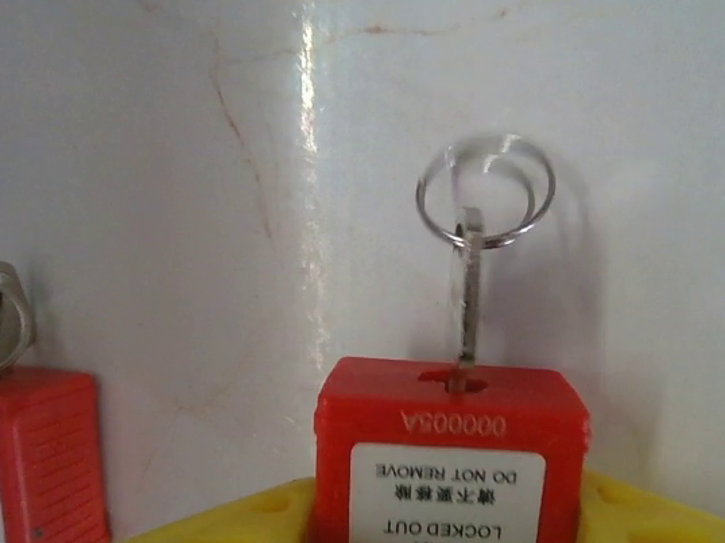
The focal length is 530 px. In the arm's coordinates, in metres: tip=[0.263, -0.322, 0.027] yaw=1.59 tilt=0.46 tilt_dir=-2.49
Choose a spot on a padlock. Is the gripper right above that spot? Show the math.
Padlock: at (445, 512)
Going straight down, the gripper lands at: (440, 503)
Offset right in the image ≈ 0.006 m
Offset up in the image ≈ 0.008 m
Image right, in the arm's axes = (cos(yaw), sin(yaw)) = (cos(1.59), sin(1.59)) = (-0.019, 1.000)
Image up, in the arm's axes = (-sin(yaw), cos(yaw)) = (-1.000, -0.019)
Move = offset right * image right + offset up * image up = 0.006 * (-0.019, 1.000) + 0.008 * (-1.000, -0.019) = (-0.008, 0.006) m
New position = tip + move = (0.263, -0.322) + (-0.008, 0.006) = (0.255, -0.316) m
Length of the move = sqrt((-0.008)^2 + 0.006^2) = 0.010 m
Lined up (within 0.02 m)? 0.010 < 0.02, so yes
